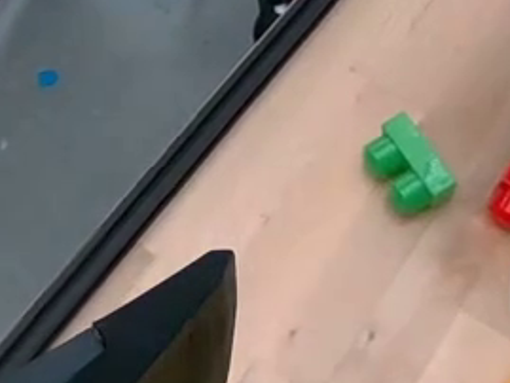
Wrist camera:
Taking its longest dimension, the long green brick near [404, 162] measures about 6 centimetres.
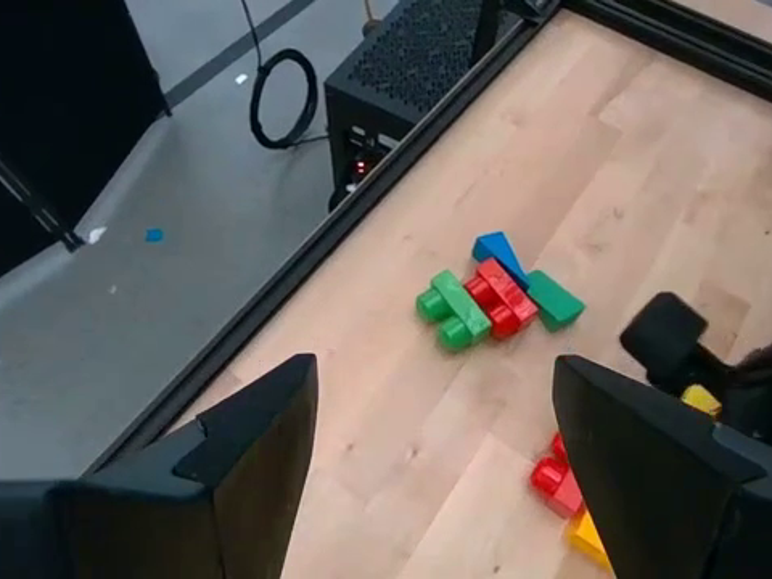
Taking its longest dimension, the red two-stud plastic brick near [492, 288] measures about 6 centimetres.
